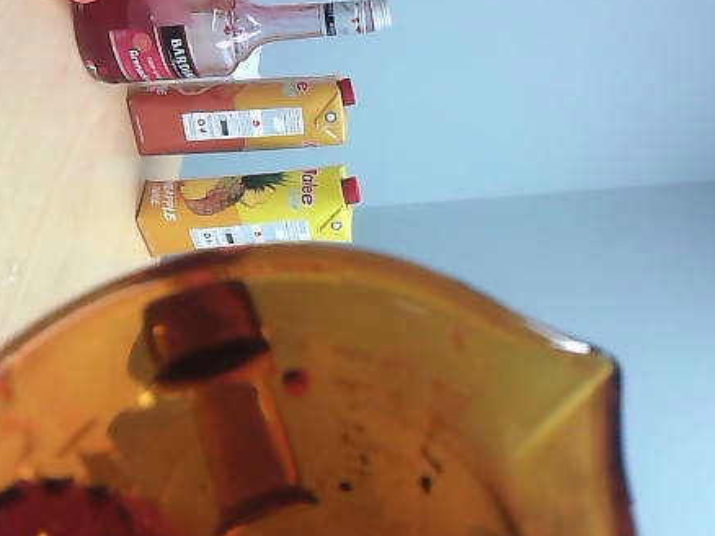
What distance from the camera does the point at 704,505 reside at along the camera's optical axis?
5.880 feet

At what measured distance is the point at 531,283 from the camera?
7.689 feet

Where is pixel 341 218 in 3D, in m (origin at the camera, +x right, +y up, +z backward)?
(-0.017, 0.055, -0.828)

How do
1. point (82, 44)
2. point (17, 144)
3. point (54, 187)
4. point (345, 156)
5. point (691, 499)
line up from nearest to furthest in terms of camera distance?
1. point (17, 144)
2. point (54, 187)
3. point (82, 44)
4. point (691, 499)
5. point (345, 156)

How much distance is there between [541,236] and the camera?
2478 millimetres

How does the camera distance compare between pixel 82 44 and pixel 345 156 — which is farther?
pixel 345 156

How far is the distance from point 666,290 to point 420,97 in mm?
964

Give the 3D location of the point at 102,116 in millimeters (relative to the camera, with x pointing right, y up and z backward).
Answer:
(-254, 150, -761)

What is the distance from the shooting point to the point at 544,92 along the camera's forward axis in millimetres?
2231

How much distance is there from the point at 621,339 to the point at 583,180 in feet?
2.102

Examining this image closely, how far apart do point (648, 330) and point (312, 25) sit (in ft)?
5.755

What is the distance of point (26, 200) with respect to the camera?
1.950 ft

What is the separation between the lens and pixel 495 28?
80.68 inches

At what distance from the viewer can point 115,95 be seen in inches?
31.62

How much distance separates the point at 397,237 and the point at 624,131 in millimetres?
811

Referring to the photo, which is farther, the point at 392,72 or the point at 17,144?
the point at 392,72

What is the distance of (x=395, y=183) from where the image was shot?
8.277 ft

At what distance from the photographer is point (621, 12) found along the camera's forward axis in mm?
2019

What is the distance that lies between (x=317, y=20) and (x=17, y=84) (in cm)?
27.7

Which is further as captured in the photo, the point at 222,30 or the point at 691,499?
the point at 691,499

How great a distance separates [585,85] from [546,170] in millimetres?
357

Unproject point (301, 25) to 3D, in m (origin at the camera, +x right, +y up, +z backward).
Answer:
(-0.054, 0.234, -0.729)

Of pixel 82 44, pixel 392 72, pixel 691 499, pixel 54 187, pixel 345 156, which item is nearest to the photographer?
pixel 54 187
